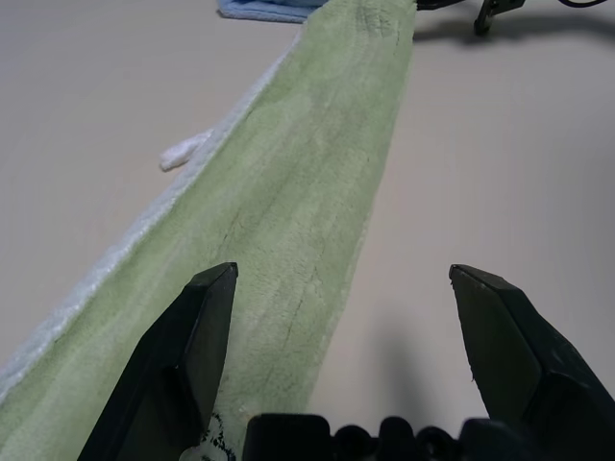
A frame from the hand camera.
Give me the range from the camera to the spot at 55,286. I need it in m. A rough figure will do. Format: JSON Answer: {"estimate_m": 0.19}
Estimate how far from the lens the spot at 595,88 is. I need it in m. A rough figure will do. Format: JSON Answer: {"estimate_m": 0.30}
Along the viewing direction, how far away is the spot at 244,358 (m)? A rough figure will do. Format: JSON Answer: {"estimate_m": 0.15}
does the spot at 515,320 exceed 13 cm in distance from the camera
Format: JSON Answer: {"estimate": false}
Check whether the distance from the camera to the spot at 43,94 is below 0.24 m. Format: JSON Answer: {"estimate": false}
